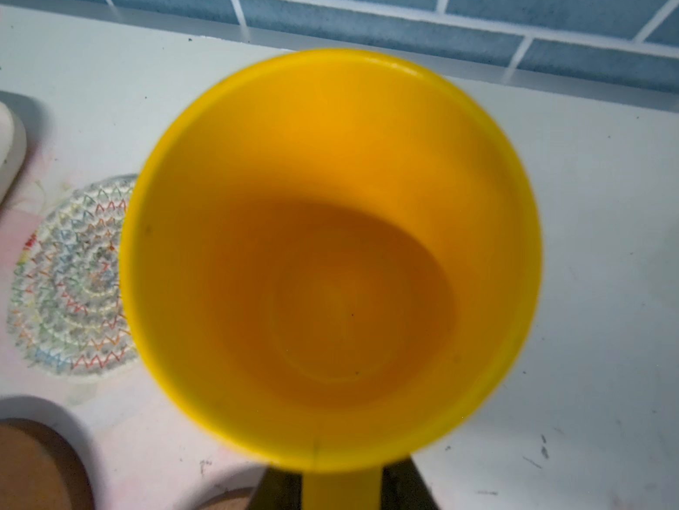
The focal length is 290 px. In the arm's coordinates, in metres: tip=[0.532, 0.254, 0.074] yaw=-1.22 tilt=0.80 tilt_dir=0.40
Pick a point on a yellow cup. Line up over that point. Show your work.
Yellow cup: pixel (340, 133)
Spot straight below the gripper: (337, 408)
Error right in the picture ≈ 0.004 m
Error up in the picture ≈ 0.072 m
Picture right, in the arm's axes = (cos(yaw), sin(yaw)) = (cos(-1.22), sin(-1.22)) = (0.344, -0.939)
Picture up, in the arm's axes = (-sin(yaw), cos(yaw)) = (0.939, 0.344)
Move = error right · picture right + error up · picture up = 0.004 · (0.344, -0.939) + 0.072 · (0.939, 0.344) = (0.069, 0.021) m
Target = tip + move = (0.532, 0.254) + (0.069, 0.021) = (0.601, 0.275) m
Distance to move = √(0.069² + 0.021²) = 0.072 m
Lined up already (within 0.02 m)? 0.072 ≥ 0.02, so no
